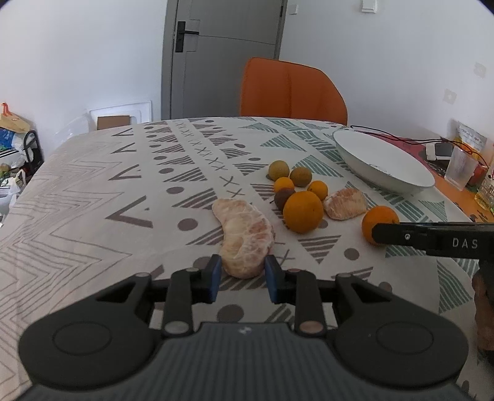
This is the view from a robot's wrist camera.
[INFO] the peeled pomelo segment aperture needed: 3.8cm
[INFO] farther object (the peeled pomelo segment | the orange chair): the orange chair
[INFO] the orange chair seen at (290,89) / the peeled pomelo segment seen at (245,234) distance: 78.9cm
